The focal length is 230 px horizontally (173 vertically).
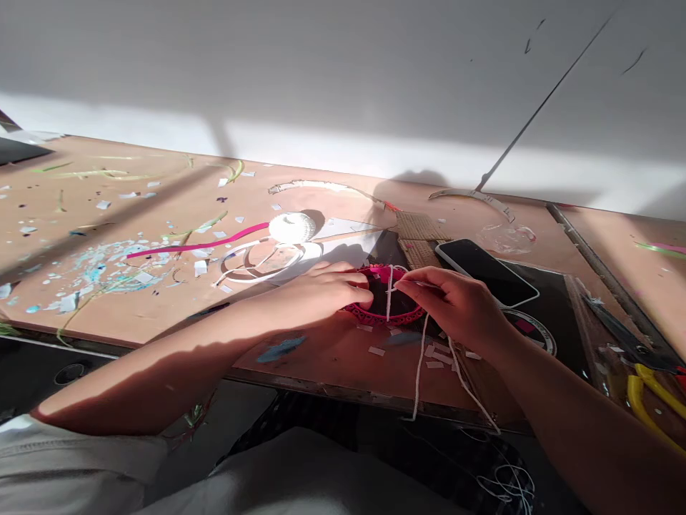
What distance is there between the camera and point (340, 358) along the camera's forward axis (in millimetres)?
251

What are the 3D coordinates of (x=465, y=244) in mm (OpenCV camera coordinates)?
(209, -30, 391)

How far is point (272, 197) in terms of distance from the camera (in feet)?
1.578

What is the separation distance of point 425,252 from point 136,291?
431 millimetres

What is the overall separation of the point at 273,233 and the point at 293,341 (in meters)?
0.212

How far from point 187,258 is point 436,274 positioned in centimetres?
35.1

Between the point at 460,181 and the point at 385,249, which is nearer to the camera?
the point at 385,249

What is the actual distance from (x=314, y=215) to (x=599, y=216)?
66.0 cm

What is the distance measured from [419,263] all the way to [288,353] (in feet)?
0.819

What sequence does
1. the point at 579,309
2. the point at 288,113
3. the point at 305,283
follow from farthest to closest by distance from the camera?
the point at 288,113
the point at 579,309
the point at 305,283

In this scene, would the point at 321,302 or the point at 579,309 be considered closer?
the point at 321,302

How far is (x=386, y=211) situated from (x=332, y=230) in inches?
5.49

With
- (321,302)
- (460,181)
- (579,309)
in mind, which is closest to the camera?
(321,302)

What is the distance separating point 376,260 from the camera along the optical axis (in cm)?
36.0

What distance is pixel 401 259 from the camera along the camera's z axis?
36.5 centimetres

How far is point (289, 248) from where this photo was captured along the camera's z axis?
0.373 meters

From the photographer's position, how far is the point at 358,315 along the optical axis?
26.8 centimetres

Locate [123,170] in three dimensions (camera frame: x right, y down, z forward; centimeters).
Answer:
(-49.7, -26.0, 51.1)

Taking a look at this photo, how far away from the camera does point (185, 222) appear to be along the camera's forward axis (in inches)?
15.84

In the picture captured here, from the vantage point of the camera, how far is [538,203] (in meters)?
0.560

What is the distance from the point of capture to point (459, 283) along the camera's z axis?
0.622 ft

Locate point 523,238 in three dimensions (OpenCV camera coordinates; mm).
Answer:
(331, -47, 422)
